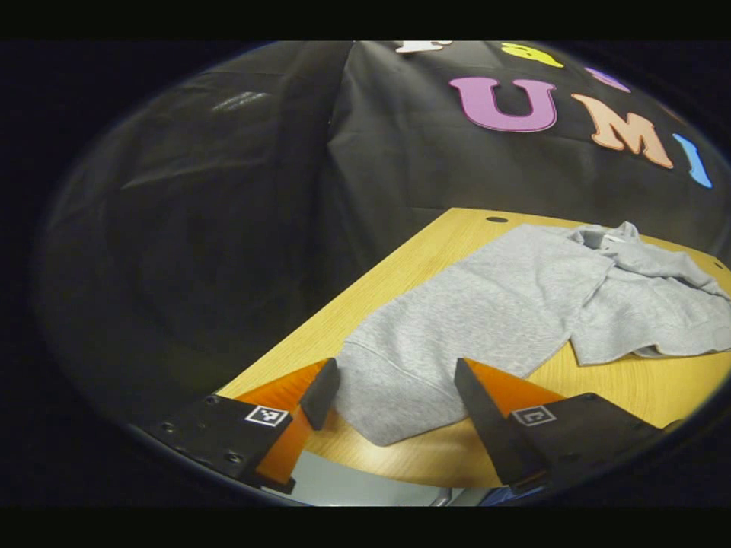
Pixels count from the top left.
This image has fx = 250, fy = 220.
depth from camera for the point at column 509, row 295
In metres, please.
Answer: 0.216 metres, roughly.
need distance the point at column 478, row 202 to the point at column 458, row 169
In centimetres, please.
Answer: That's roughly 12.9 centimetres.
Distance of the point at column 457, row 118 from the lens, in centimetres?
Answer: Around 51.0 centimetres.
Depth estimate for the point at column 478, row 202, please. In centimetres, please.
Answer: I'd estimate 64.2 centimetres.
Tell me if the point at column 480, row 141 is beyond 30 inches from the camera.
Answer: no
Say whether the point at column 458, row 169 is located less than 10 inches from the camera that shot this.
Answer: no
